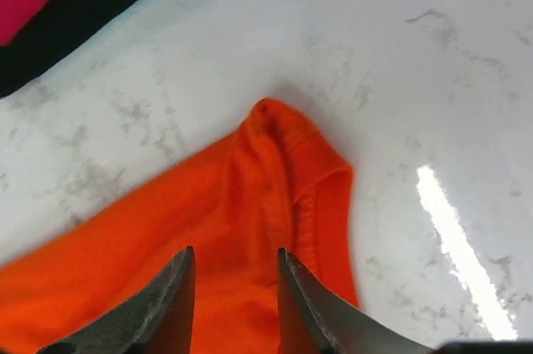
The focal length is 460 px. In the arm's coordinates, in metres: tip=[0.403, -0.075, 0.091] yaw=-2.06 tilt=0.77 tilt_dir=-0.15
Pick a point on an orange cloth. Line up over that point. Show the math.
Orange cloth: pixel (269, 189)
Where the gripper would land: (279, 223)
Error right in the image: about -0.005 m
Error up in the image: about 0.016 m
Image right, in the arm's axes = (cos(yaw), sin(yaw)) = (cos(-2.06), sin(-2.06)) = (-0.470, -0.883)
Image up, in the arm's axes = (-sin(yaw), cos(yaw)) = (0.883, -0.470)
Move = error right * image right + error up * image up = -0.005 * (-0.470, -0.883) + 0.016 * (0.883, -0.470) = (0.016, -0.003) m
New position = tip + move = (0.403, -0.075) + (0.016, -0.003) = (0.419, -0.078) m
Length of the move = sqrt(0.016^2 + (-0.003)^2) = 0.016 m
Lined up before moving (within 0.02 m)? 0.016 < 0.02, so yes
